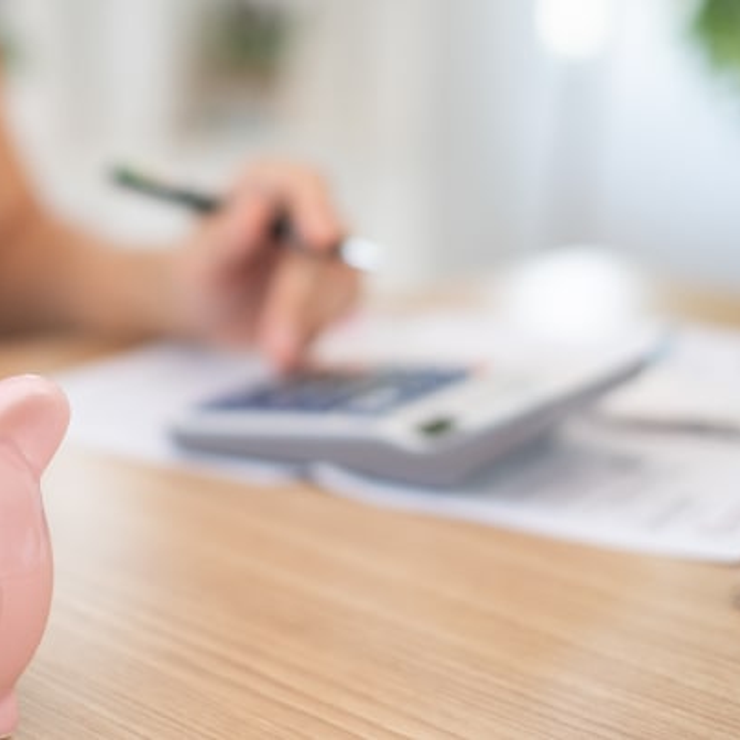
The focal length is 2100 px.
the depth at the pen at (277, 228)?
~838 mm
how far is it the calculator at (403, 413) to the pen at (277, 228)
~163 mm
Work out how long the calculator at (403, 413) is.
~160 mm
